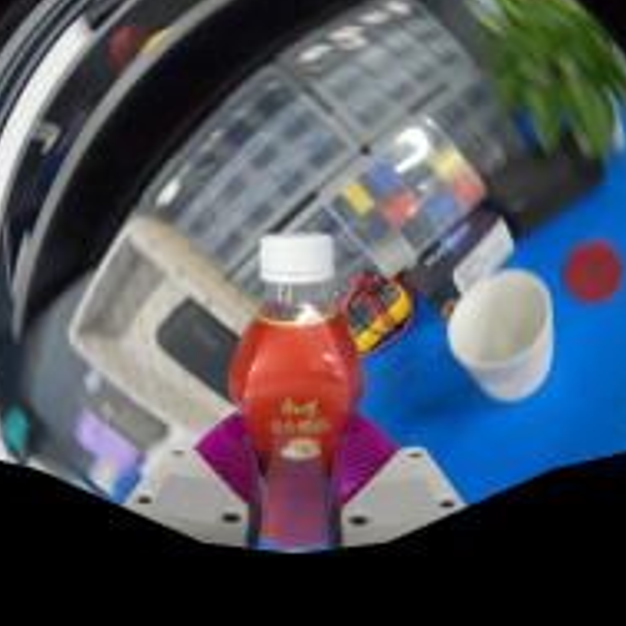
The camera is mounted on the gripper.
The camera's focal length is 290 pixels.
How far back from the lens is the white cup seen at <501, 332>, in centimeters? Format: JSON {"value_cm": 22.8}
For this image, determine the depth of the surface at <422, 432>. (Unit: centimeters) Format: JSON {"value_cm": 25.7}
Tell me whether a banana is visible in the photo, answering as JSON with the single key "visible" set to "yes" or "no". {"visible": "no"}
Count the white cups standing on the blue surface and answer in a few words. One white cup
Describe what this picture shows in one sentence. A gripper with purple pads holds a bottle of reddish-orange drink above a blue surface, with a white cup, a bin, clear plastic organizers and a green plant around it.
how far apart the surface at <415, 405> and the white cup seen at <501, 332>
(Unit: centimeters) Format: JSON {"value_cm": 11.8}
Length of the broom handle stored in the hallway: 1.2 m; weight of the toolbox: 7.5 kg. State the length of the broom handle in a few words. 1.2 m
